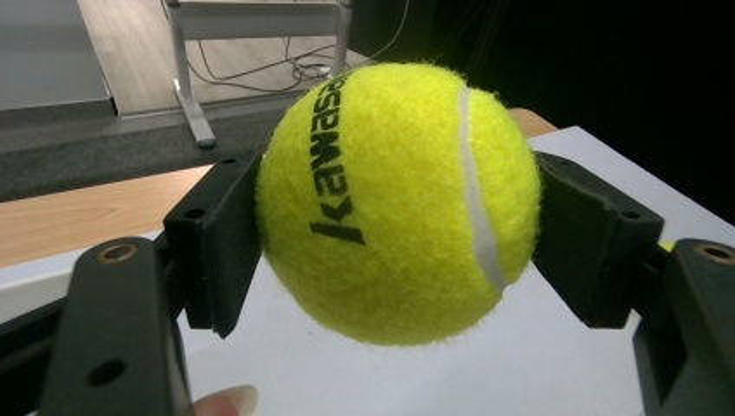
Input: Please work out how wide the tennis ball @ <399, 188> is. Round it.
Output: 0.07 meters wide.
